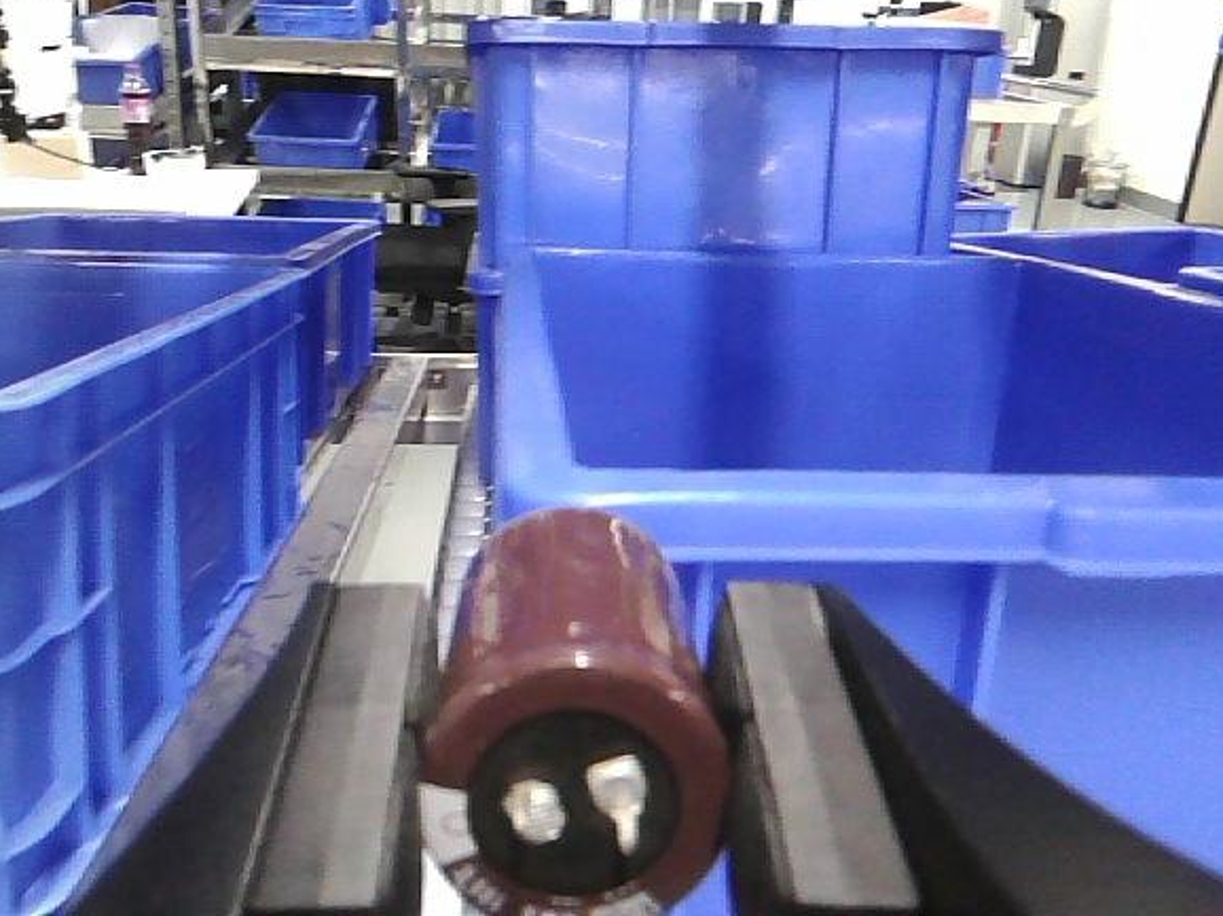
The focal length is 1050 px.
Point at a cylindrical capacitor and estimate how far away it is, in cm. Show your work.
Location: (572, 631)
Endpoints: (436, 711), (714, 711)
Apparent span = 714 - 436 = 278 px
Real span ~ 2.5 cm
Distance from the camera = focal length * real span / apparent span = 1050 * 2.5 / 278 = 9.4 cm
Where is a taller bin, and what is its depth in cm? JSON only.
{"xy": [731, 134], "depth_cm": 68.7}
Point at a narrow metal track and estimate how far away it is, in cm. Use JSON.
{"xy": [364, 466], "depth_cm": 75.5}
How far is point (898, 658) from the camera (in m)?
0.096
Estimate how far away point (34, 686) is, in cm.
32.0
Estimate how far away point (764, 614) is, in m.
0.107
